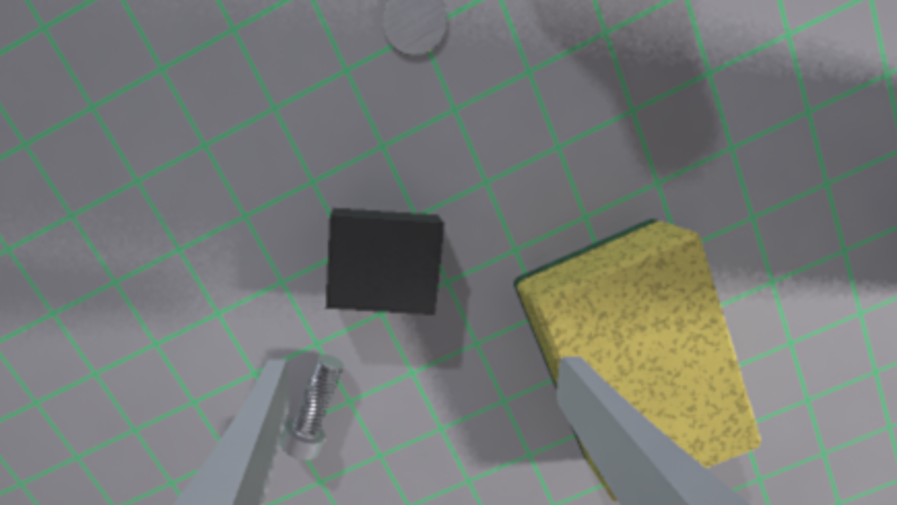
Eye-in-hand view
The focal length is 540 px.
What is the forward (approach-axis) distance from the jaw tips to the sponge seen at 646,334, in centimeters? It's 4.1 cm.
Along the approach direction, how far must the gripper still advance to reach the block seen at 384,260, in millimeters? That'd be 52 mm.
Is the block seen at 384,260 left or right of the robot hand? left
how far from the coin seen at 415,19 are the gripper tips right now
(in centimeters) Around 13.2 cm to the coin seen at 415,19.
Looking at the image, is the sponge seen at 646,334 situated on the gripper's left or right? Confirmed: right.
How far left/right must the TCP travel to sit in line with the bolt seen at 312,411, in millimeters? 41 mm left, approximately.
